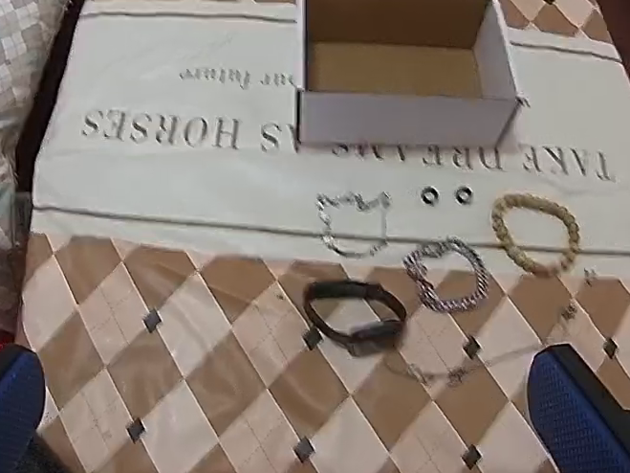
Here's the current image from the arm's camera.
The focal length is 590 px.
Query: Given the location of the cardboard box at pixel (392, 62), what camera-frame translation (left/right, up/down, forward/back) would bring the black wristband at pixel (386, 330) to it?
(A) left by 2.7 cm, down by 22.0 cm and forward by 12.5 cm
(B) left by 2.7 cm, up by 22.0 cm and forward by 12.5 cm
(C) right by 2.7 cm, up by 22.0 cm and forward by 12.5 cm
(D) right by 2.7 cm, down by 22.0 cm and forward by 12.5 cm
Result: C
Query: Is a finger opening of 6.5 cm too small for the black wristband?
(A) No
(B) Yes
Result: A
